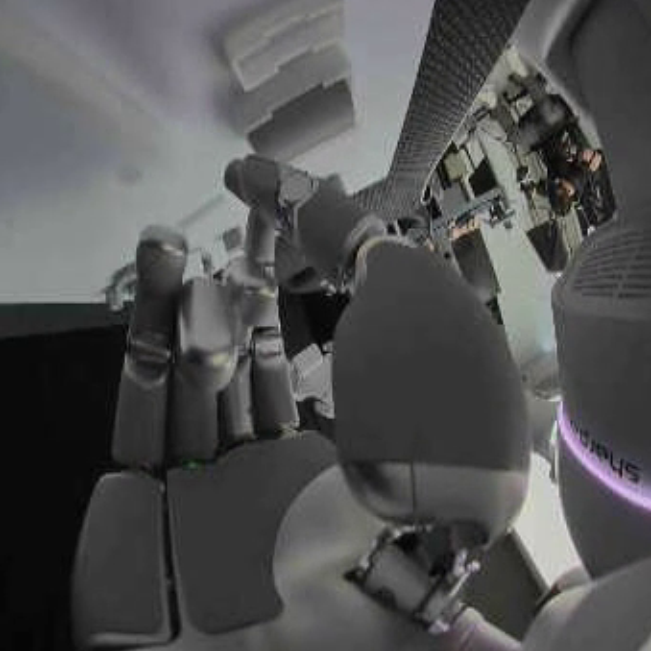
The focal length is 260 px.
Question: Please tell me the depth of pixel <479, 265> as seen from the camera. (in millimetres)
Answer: 1237 millimetres

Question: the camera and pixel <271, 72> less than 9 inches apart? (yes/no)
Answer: Yes

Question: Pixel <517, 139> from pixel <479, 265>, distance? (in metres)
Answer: 1.210 metres

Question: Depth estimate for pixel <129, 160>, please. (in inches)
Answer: 4.2 inches

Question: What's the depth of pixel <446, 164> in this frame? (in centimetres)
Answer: 114.0 centimetres

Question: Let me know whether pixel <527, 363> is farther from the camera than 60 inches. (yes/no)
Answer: Yes

